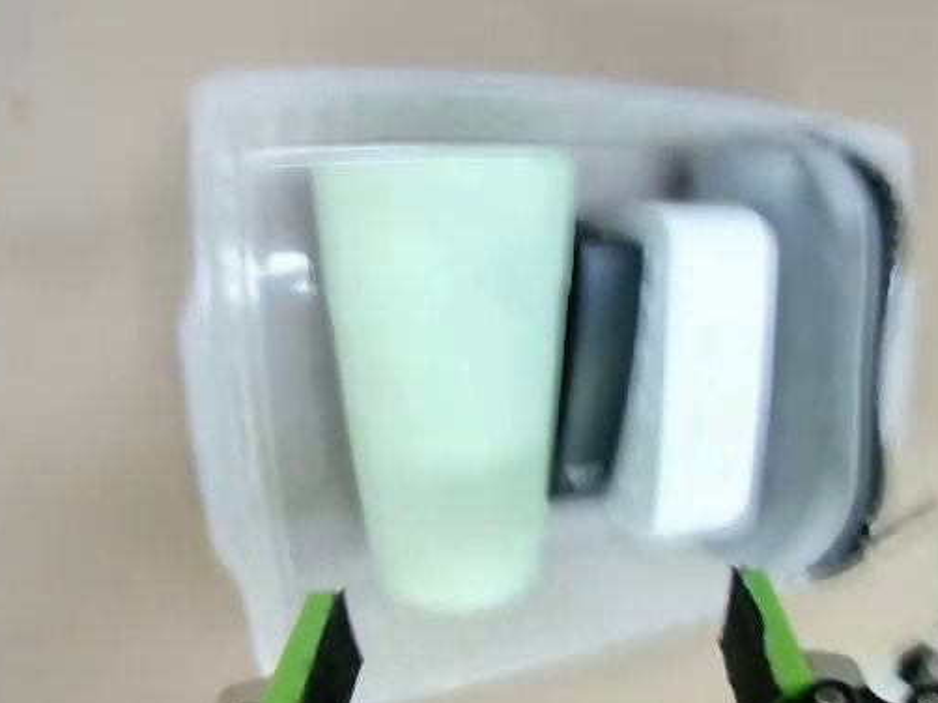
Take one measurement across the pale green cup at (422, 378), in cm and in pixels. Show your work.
True span ≈ 7.8 cm
Edge pixels: (341, 378), (557, 378)
Apparent span = 557 − 341 = 216 px
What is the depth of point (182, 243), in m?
0.243
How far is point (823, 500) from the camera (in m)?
0.259
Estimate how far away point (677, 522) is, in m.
0.268
